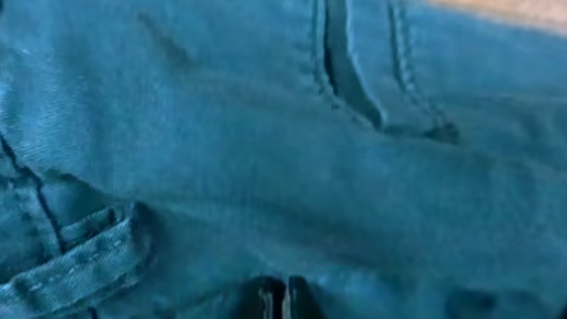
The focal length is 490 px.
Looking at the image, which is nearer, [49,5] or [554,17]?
[49,5]

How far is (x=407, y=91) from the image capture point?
15.3 centimetres

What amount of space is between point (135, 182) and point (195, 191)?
16 millimetres

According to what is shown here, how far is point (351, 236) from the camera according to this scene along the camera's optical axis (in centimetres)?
14.3

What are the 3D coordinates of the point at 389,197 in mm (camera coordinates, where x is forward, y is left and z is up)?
(142, -30, -11)

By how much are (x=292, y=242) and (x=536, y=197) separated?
7.5 cm

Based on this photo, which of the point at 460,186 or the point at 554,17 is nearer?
the point at 460,186

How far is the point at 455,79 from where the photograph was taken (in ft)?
0.511

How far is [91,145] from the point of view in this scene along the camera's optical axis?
0.130m

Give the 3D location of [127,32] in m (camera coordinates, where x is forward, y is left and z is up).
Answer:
(0.139, 0.045, 0.037)

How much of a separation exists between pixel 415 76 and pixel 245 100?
0.054m

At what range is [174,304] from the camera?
141 millimetres

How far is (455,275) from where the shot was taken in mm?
148

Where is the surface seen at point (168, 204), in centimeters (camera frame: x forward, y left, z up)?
(13.5, 3.1, -1.2)

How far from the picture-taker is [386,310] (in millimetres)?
149

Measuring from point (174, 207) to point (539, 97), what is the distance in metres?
0.120

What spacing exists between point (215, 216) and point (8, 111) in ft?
0.201

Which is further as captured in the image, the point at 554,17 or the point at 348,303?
the point at 554,17

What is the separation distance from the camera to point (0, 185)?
5.14 inches

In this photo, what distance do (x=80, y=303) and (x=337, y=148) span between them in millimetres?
82

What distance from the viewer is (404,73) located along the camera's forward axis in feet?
0.502
